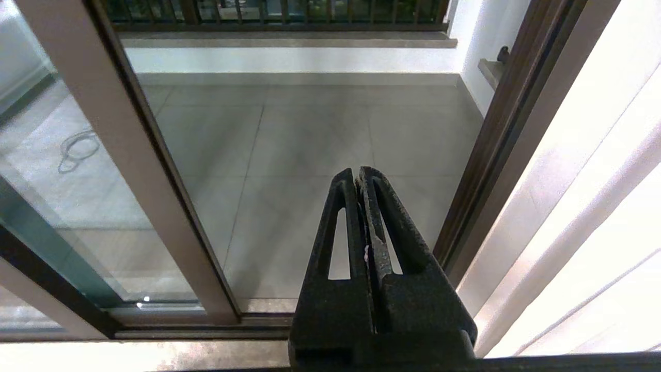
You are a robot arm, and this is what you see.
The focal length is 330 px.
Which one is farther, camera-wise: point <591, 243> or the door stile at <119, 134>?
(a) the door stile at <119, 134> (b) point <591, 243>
(a)
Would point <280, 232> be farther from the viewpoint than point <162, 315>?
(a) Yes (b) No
(a)
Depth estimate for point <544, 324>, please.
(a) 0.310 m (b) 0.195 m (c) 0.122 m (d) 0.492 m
(d)
